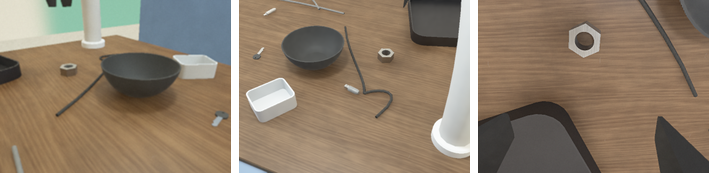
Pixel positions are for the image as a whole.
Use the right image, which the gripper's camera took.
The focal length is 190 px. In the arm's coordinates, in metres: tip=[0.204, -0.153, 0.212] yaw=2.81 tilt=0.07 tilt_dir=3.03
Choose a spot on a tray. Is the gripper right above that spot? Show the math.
Tray: at (539, 157)
Going straight down, the gripper lands at: (594, 49)
Error right in the picture: about -0.106 m
Error up in the picture: about -0.209 m
Picture right, in the arm's axes = (cos(yaw), sin(yaw)) = (cos(2.81), sin(2.81)) = (-0.946, 0.326)
Picture up, in the arm's axes = (-sin(yaw), cos(yaw)) = (-0.326, -0.946)
Move = error right * picture right + error up * picture up = -0.106 * (-0.946, 0.326) + (-0.209) * (-0.326, -0.946) = (0.168, 0.163) m
New position = tip + move = (0.204, -0.153) + (0.168, 0.163) = (0.372, 0.010) m
Length of the move = sqrt(0.168^2 + 0.163^2) = 0.234 m
Lined up (within 0.02 m)? 0.234 >= 0.02, so no
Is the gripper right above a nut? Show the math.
Nut: at (580, 47)
Going straight down, the gripper lands at: (594, 49)
Error right in the picture: about -0.018 m
Error up in the picture: about 0.001 m
Picture right, in the arm's axes = (cos(yaw), sin(yaw)) = (cos(2.81), sin(2.81)) = (-0.946, 0.326)
Picture up, in the arm's axes = (-sin(yaw), cos(yaw)) = (-0.326, -0.946)
Move = error right * picture right + error up * picture up = -0.018 * (-0.946, 0.326) + 0.001 * (-0.326, -0.946) = (0.017, -0.007) m
New position = tip + move = (0.204, -0.153) + (0.017, -0.007) = (0.221, -0.160) m
Length of the move = sqrt(0.017^2 + (-0.007)^2) = 0.018 m
Lined up (within 0.02 m)? 0.018 < 0.02, so yes
